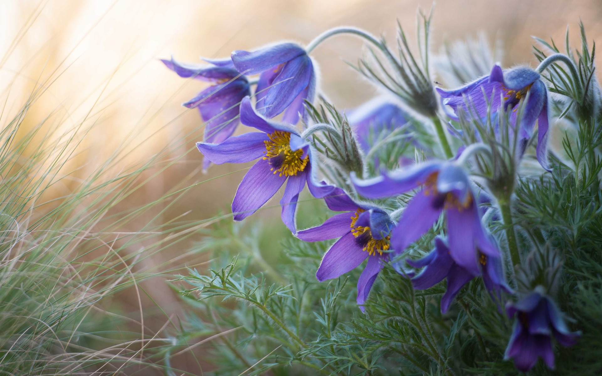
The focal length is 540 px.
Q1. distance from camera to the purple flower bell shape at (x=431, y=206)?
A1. 0.201 metres

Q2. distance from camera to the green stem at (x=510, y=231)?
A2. 0.219 metres

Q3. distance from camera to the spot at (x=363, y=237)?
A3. 0.248 metres

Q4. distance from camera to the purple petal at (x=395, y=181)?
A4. 0.186 metres

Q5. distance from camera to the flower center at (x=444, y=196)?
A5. 0.202 metres

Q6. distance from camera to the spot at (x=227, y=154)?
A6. 0.256 metres

